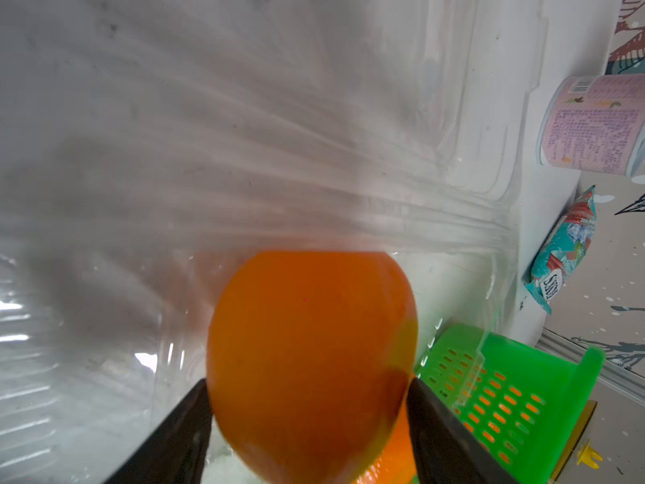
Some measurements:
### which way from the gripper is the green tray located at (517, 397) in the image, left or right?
right

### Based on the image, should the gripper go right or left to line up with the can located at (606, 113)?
right

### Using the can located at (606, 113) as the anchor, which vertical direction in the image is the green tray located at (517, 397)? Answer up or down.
down

